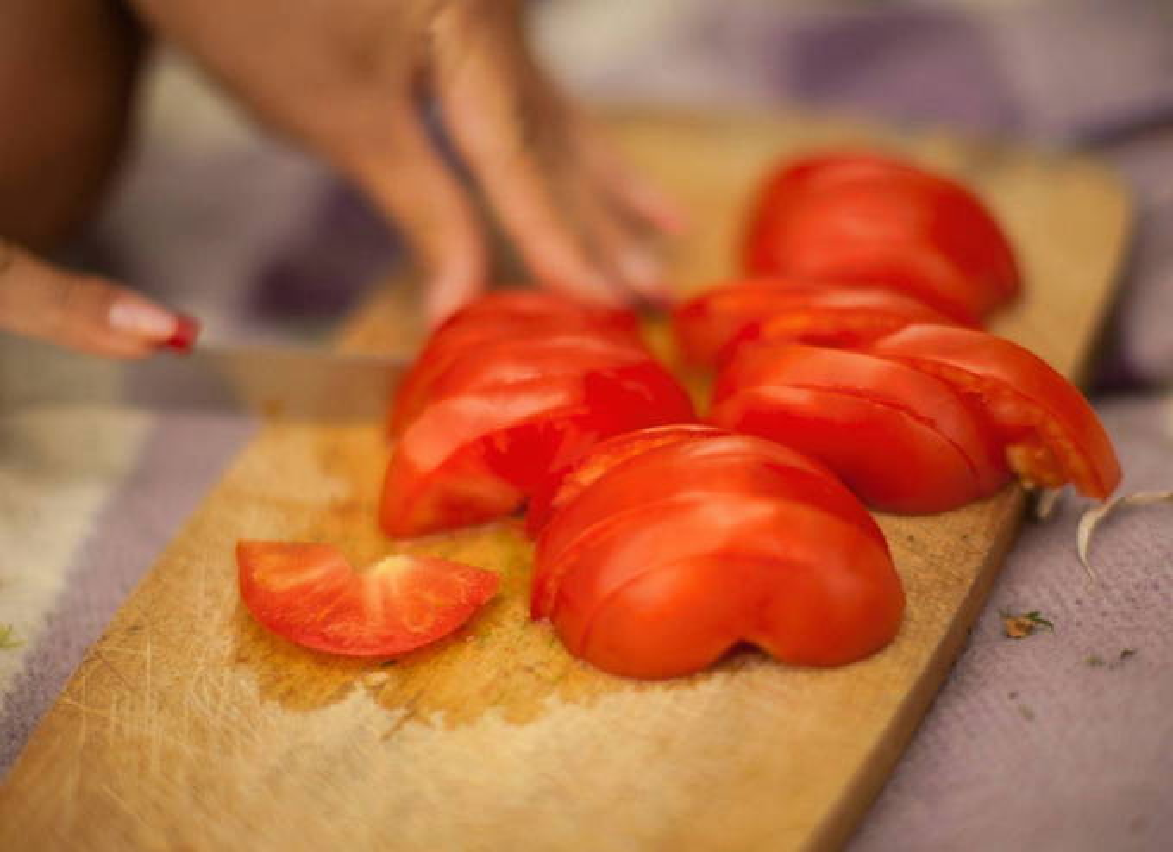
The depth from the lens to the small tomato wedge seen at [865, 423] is 431 millimetres.
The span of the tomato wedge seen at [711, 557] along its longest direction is 71 millimetres.
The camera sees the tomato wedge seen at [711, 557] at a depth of 396 millimetres.
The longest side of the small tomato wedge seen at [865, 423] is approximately 65 millimetres.
